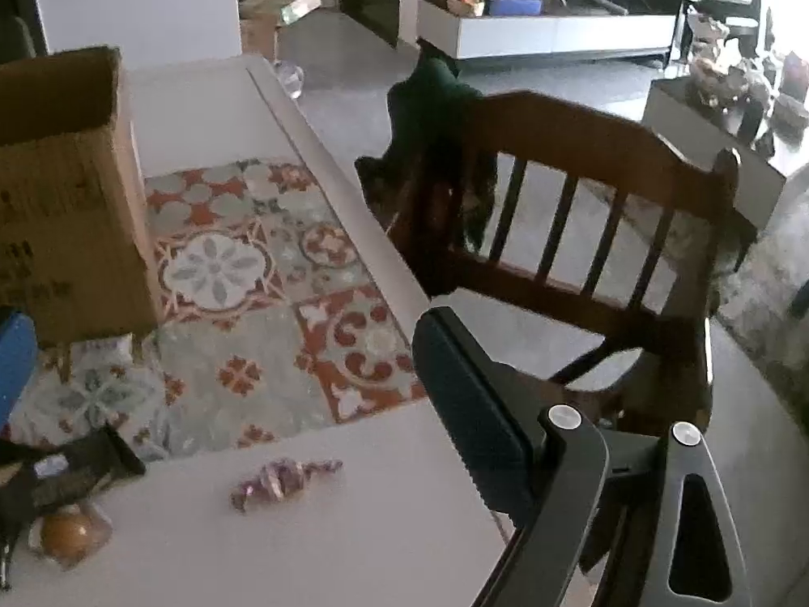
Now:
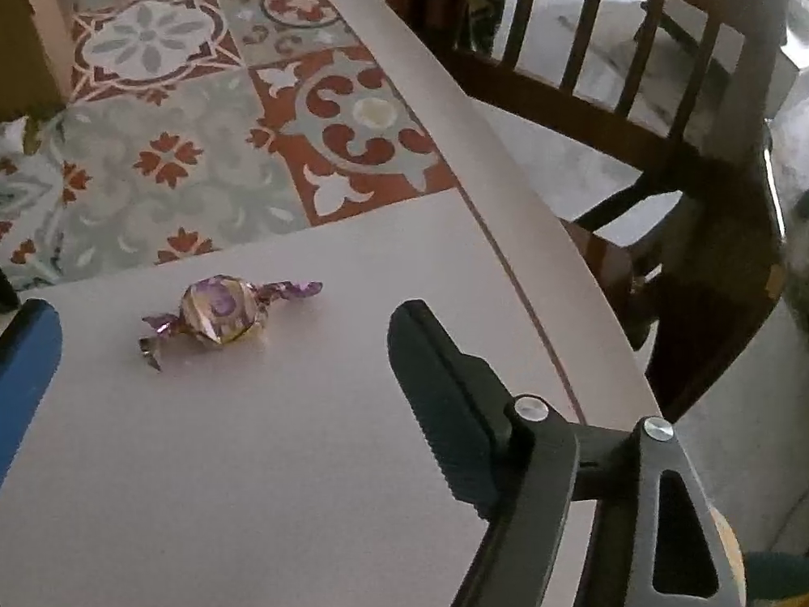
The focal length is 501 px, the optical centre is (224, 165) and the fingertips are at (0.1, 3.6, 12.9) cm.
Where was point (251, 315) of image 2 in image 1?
[302, 482]
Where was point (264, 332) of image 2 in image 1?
[307, 493]
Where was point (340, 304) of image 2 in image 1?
[355, 474]
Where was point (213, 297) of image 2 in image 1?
[279, 471]
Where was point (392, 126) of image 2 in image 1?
[392, 352]
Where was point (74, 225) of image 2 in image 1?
[176, 420]
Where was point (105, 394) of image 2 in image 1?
[210, 528]
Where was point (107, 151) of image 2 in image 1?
[195, 367]
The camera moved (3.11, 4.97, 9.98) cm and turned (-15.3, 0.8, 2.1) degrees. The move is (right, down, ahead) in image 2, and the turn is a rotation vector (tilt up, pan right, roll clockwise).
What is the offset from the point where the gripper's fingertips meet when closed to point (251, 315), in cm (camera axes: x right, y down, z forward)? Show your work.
Same point in image 1: (302, 482)
Lens distortion: too large to triangulate
Depth by eye ~ 13.8 cm
Right of the camera ~ 0.8 cm
Down from the camera ~ 4.3 cm
From the fingertips = (right, down, depth) - fingertips = (0.8, 4.3, 13.8) - (0.1, 3.6, 12.9) = (0.7, 0.7, 0.9) cm
Would closing now pinch that exact spot? maybe
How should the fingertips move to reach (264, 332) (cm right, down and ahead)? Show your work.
Same point in image 1: (307, 493)
Lens distortion: too large to triangulate
Depth by eye ~ 15.0 cm
Right of the camera ~ 1.2 cm
Down from the camera ~ 5.2 cm
From the fingertips = (right, down, depth) - fingertips = (1.2, 5.2, 15.0) - (0.1, 3.6, 12.9) = (1.1, 1.6, 2.1) cm
Would closing now pinch that exact spot? no
